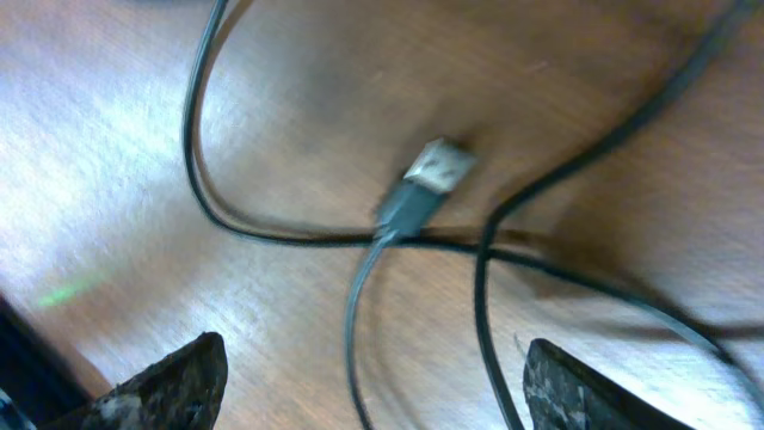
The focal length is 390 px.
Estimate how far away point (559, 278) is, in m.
0.104
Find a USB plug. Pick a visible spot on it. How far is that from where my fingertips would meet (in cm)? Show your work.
Where the fingertips would meet: pixel (377, 356), depth ≈ 9.5 cm
USB plug: pixel (442, 166), depth ≈ 11.0 cm
Ahead = object depth − fingertip depth = 11.0 − 9.5 = 1.5 cm
Right of the fingertips ≈ 1.8 cm
Down from the fingertips ≈ -4.8 cm
Straight-line distance = √(ahead² + right² + down²) = √(1.5² + 1.8² + (-4.8)²) = 5.3 cm
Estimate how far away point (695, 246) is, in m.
0.088
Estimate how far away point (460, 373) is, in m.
0.126
